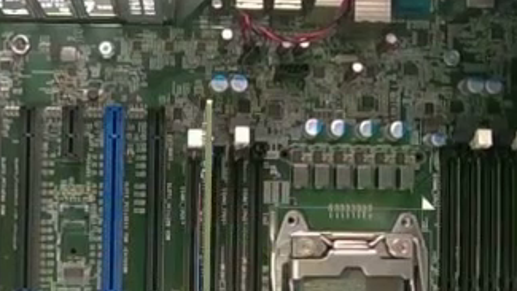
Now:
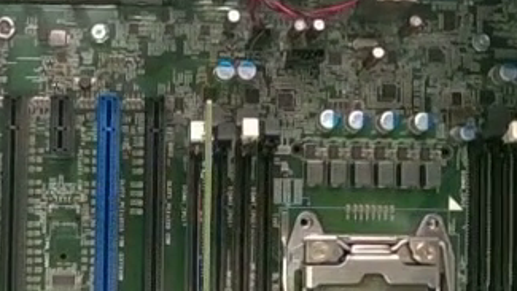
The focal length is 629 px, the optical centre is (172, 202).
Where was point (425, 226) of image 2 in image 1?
[400, 224]
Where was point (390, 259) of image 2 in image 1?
[368, 254]
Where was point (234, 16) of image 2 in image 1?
[228, 34]
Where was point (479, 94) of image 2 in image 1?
[450, 104]
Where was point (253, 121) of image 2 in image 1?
[245, 129]
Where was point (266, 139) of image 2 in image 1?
[256, 145]
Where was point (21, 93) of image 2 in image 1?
[35, 103]
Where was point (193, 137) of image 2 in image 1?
[190, 143]
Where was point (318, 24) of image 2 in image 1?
[303, 43]
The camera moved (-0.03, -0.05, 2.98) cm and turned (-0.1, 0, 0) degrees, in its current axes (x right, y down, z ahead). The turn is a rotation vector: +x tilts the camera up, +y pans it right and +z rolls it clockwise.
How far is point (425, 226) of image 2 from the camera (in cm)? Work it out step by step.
Match in image 1: (400, 224)
Lens distortion: small
Without the rotation = (400, 224) rotated by (0.1, 0, 0) degrees = (400, 223)
Parallax in x = 400 - 425 = -25 px
Pixels from centre = 400 - 172 = 228 px
Depth = (focal length * move right - pixels from centre * move ahead) / parallax = (629 * (-0.03) - 228 * 2.98) / (-25) = (-18.87 - 679.44) / (-25) = -698.31 / (-25) = 27.9 cm
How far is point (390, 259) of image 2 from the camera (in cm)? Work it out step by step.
Match in image 1: (368, 254)
Lens distortion: small
Without the rotation = (368, 254) rotated by (0.1, 0, 0) degrees = (368, 253)
Parallax in x = 368 - 390 = -22 px
Pixels from centre = 368 - 172 = 196 px
Depth = (focal length * move right - pixels from centre * move ahead) / parallax = (629 * (-0.03) - 196 * 2.98) / (-22) = (-18.87 - 584.08) / (-22) = -602.95 / (-22) = 27.4 cm
